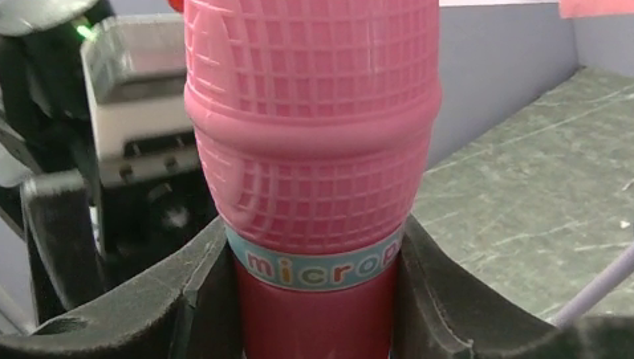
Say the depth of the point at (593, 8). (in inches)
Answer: It's roughly 8.0 in from the lens.
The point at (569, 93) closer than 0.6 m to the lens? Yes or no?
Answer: No.
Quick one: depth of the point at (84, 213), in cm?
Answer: Its depth is about 22.7 cm.
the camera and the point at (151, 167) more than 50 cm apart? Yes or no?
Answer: No.
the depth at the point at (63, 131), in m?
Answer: The depth is 0.317 m.
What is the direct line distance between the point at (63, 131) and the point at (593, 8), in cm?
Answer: About 26.8 cm, straight-line.
